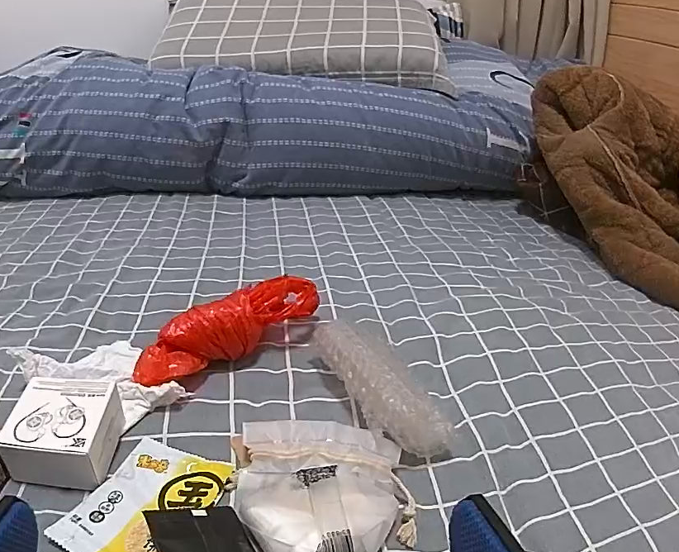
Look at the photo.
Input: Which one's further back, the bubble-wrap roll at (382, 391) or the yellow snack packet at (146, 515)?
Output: The bubble-wrap roll is farther.
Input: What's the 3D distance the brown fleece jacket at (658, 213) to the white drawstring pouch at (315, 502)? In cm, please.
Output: Around 73.7 cm, point to point.
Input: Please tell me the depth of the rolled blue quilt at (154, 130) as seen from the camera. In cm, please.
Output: It's 79.9 cm away.
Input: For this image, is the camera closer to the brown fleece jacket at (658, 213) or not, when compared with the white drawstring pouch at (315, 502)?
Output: no
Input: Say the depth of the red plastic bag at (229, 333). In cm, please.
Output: I'd say 40.0 cm.
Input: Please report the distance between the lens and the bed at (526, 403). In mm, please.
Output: Approximately 417 mm.
